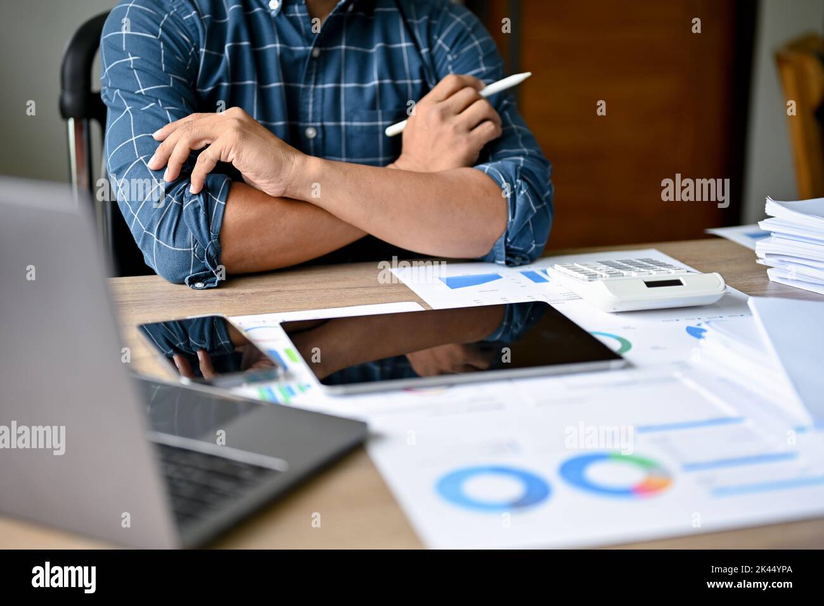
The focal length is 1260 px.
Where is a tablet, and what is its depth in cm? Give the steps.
Position in the image: (445, 346)
Edge pixels: (297, 348), (617, 354)
Span in pixels = sqrt((617 - 297)**2 + (354 - 348)**2) = 320 px
True span ~ 22.5 cm
Distance = focal length * true span / span in pixels = 1260 * 22.5 / 320 = 88.6 cm
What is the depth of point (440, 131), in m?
1.222
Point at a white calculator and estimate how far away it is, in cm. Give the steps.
Position in the image: (637, 284)
Edge pixels: (554, 276), (725, 290)
Span in pixels = sqrt((725 - 554)**2 + (290 - 276)**2) = 172 px
True span ~ 13.5 cm
Distance = focal length * true span / span in pixels = 1260 * 13.5 / 172 = 98.9 cm
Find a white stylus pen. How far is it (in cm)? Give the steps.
Position in the image: (482, 93)
Edge pixels: (383, 131), (532, 73)
Span in pixels = sqrt((532 - 383)**2 + (131 - 73)**2) = 160 px
True span ~ 15.4 cm
Distance = focal length * true span / span in pixels = 1260 * 15.4 / 160 = 121.3 cm
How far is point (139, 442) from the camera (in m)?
0.645
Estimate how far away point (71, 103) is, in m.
1.352
